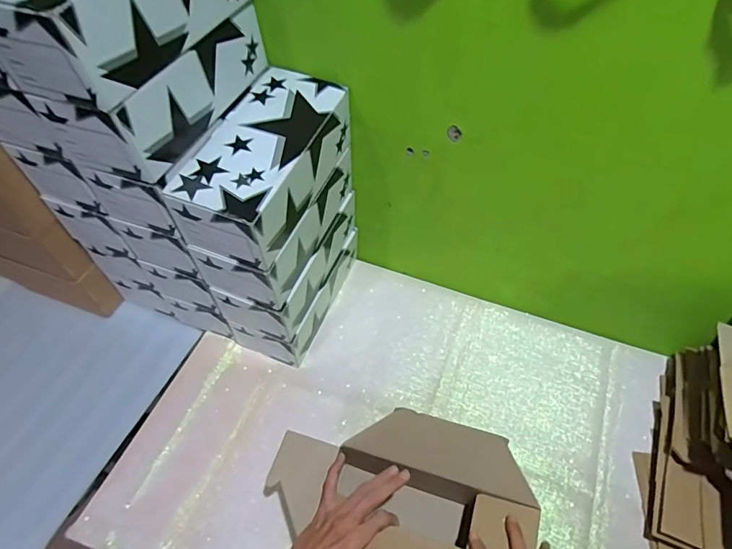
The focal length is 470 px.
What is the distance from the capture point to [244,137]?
1.961 ft

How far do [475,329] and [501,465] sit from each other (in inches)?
12.03

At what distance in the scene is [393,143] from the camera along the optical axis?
2.308 ft

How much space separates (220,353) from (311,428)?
0.217 m

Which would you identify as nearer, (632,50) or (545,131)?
(632,50)

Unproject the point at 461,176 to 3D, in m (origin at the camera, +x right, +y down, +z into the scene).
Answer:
(0.144, -0.148, 0.715)

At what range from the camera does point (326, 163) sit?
2.185ft

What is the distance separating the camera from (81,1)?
409 millimetres

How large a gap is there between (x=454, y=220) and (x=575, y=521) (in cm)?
49.0

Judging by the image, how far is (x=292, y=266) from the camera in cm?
66.2

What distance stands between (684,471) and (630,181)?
416mm

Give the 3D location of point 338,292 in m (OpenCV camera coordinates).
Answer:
(-0.053, 0.037, 0.917)

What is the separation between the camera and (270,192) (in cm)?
54.6

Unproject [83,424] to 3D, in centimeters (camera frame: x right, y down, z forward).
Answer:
(-47.0, 25.1, 76.9)

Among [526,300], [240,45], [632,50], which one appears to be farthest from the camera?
[526,300]

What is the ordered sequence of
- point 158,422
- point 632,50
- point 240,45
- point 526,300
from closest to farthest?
point 632,50, point 240,45, point 158,422, point 526,300

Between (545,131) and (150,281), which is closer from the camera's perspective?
(545,131)

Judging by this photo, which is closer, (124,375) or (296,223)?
(296,223)

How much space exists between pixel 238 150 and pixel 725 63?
522 mm

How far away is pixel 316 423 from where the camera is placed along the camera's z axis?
76.2cm

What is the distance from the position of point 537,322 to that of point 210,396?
0.598 meters

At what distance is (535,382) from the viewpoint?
2.593 ft

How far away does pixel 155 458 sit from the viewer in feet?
2.389
